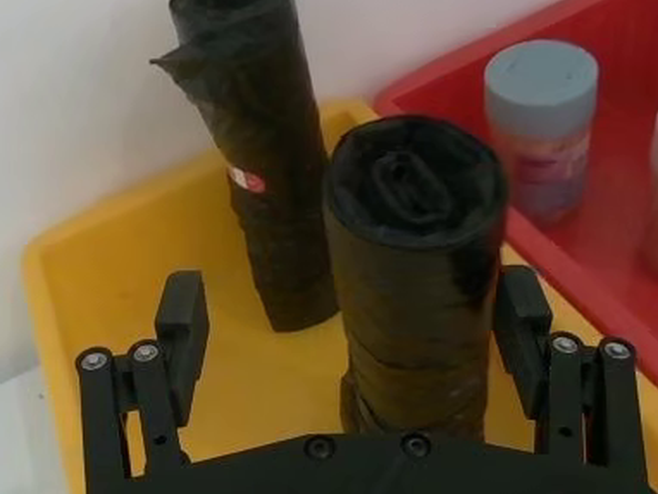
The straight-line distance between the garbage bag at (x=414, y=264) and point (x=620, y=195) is 0.250 metres.
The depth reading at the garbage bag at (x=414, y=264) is 0.150 metres.
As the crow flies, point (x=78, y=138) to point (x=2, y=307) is 0.102 metres.
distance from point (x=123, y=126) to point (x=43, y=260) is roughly 0.073 metres
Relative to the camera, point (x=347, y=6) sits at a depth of 0.318 metres.
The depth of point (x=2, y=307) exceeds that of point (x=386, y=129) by 0.162 metres.
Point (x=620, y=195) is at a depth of 0.357 metres.
